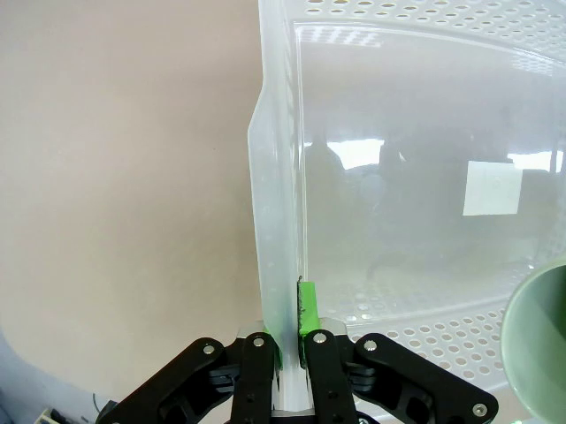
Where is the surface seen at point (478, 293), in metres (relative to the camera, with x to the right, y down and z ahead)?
(0.166, 0.065, 0.231)

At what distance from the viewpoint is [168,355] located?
0.283 m

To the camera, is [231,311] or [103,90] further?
[231,311]

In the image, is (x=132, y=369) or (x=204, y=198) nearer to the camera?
(x=204, y=198)

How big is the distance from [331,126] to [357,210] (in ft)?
0.192

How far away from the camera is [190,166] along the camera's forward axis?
0.217m

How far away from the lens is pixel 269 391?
0.082 m

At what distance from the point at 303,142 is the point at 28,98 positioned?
0.256m

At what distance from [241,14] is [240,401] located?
210 millimetres

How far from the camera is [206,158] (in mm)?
215

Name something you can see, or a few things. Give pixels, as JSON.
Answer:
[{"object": "basket", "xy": [275, 177]}]

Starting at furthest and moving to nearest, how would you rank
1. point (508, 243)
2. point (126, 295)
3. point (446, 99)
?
point (126, 295), point (508, 243), point (446, 99)

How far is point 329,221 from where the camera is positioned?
0.705 feet

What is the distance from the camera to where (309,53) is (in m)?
0.181

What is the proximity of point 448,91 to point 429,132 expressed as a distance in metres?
0.033

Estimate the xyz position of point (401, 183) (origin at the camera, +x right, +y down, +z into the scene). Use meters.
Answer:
(0.080, -0.022, 0.205)

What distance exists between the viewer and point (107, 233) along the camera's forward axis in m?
0.246

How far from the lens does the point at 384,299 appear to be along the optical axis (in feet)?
0.764
